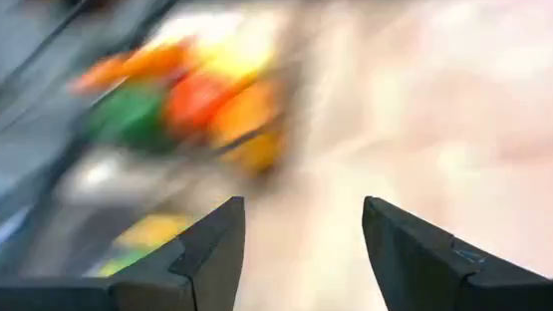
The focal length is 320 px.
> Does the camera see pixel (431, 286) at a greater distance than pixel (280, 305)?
no
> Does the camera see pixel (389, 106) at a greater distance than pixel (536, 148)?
yes
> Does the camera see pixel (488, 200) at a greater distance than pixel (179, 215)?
no
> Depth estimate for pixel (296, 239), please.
about 285 millimeters
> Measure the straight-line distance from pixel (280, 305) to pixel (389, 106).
about 217 millimeters
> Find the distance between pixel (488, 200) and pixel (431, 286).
about 239 millimeters
